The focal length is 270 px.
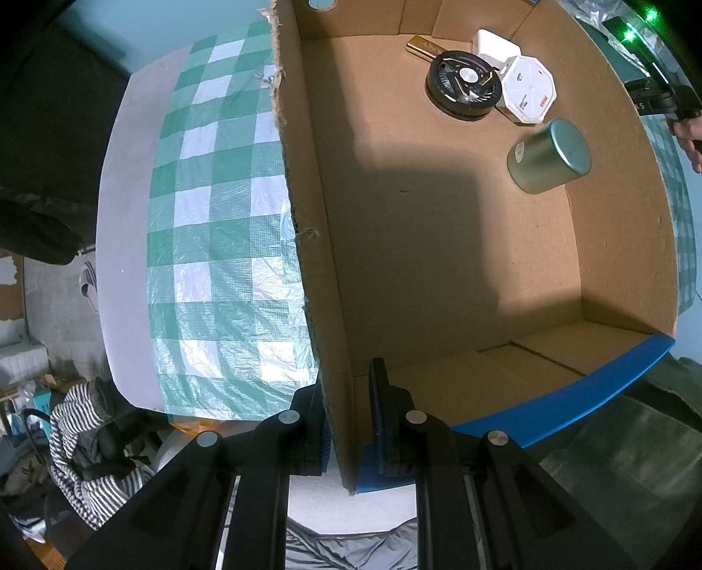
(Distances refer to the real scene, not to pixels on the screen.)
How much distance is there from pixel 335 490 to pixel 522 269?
0.244 m

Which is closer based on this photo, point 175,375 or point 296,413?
point 296,413

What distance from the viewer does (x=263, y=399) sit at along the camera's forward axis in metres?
0.184

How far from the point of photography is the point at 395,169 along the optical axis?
0.171 meters

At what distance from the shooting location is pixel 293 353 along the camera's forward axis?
0.597 ft

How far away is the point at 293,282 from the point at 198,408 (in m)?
0.136

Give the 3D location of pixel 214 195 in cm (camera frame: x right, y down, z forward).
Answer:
(-10.1, -7.5, 17.5)

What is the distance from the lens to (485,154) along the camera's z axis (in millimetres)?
170

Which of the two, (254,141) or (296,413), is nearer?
(296,413)

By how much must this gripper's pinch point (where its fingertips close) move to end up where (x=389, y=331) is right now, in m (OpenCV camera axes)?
(0.028, -0.011, 0.048)

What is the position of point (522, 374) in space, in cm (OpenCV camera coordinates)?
(9.9, 4.5, 12.5)

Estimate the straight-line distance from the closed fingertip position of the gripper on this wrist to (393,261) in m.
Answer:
0.078

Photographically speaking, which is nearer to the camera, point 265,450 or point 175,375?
point 265,450

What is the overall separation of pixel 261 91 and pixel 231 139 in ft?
0.167

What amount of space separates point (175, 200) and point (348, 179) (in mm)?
140

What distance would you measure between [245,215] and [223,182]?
34 mm

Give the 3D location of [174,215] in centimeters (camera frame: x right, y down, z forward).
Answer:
(-13.9, -6.4, 17.5)

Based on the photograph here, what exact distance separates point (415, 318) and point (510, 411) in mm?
98

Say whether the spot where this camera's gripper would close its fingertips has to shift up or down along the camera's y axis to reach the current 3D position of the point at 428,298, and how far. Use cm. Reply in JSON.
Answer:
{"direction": "up", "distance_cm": 3.3}

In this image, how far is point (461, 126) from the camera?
0.168 m

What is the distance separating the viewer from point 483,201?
0.566ft

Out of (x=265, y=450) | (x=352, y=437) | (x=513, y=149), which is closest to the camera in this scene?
(x=265, y=450)

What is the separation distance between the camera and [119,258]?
177 mm

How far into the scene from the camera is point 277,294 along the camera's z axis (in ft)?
0.590

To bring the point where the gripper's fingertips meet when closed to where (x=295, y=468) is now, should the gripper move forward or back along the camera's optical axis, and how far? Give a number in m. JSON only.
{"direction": "back", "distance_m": 0.064}

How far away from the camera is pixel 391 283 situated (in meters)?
0.176

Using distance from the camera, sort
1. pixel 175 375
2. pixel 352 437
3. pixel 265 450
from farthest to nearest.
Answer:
pixel 175 375 > pixel 352 437 > pixel 265 450
